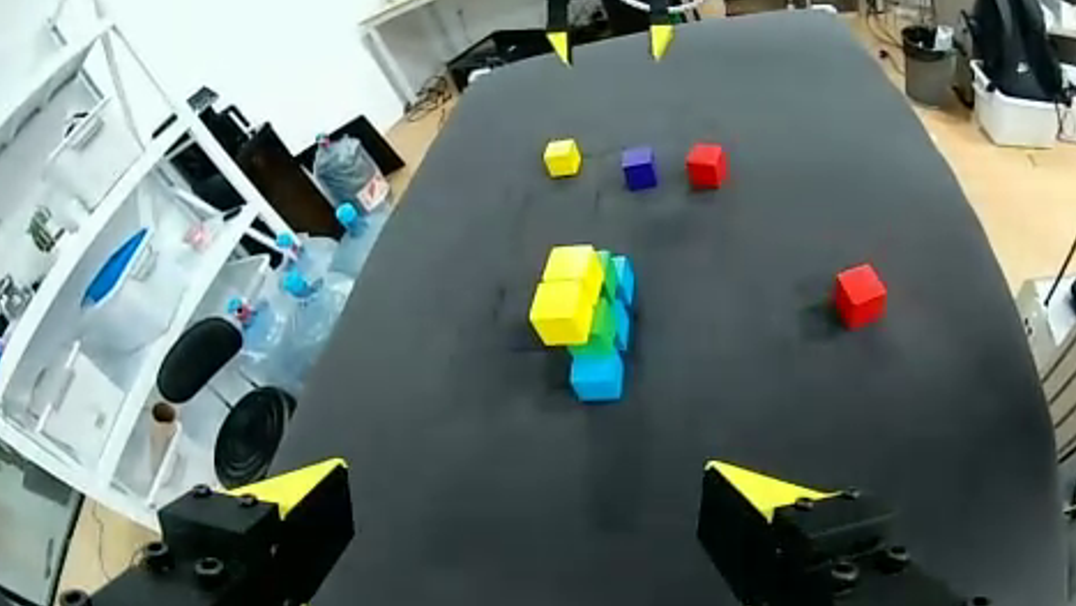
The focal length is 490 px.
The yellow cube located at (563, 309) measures 40 millimetres across.
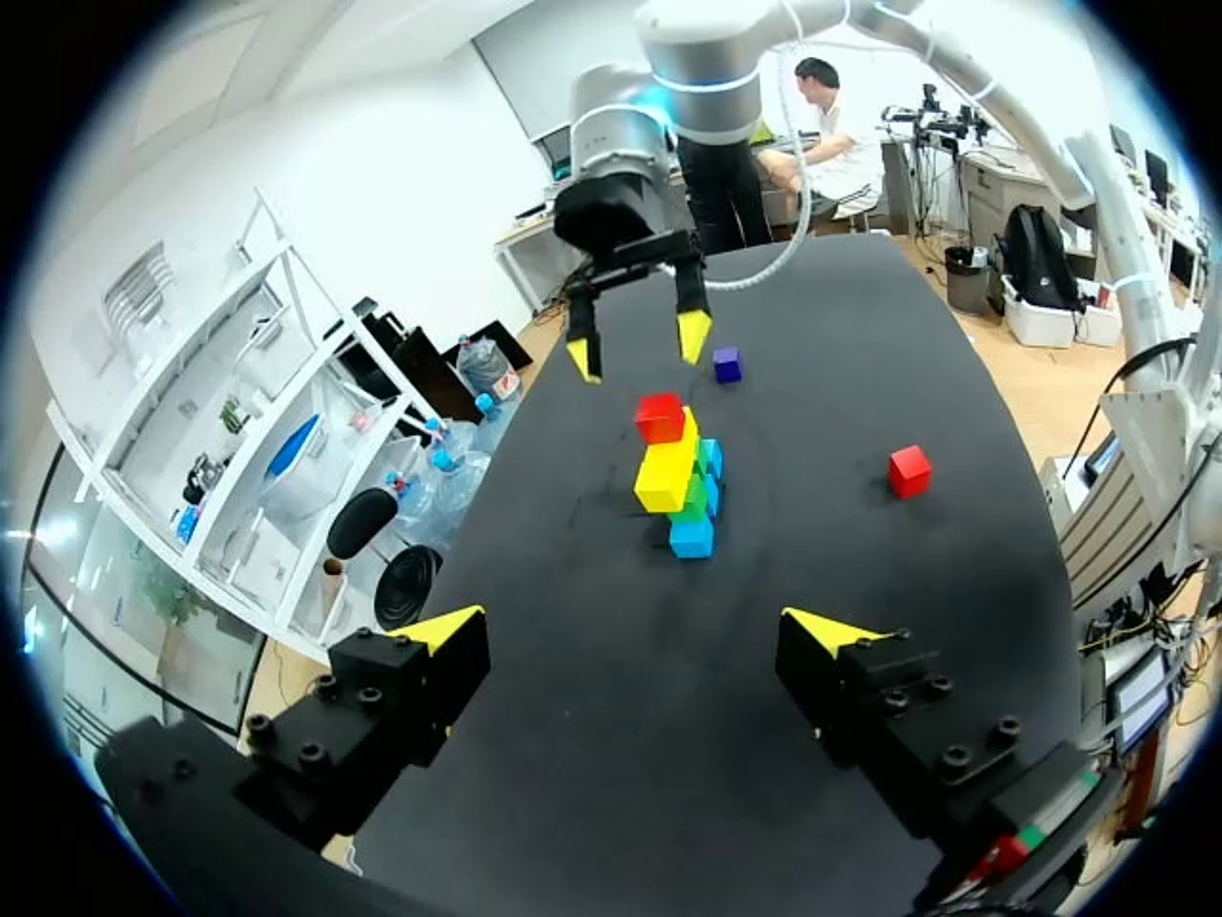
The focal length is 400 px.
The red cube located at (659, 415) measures 38 millimetres across.
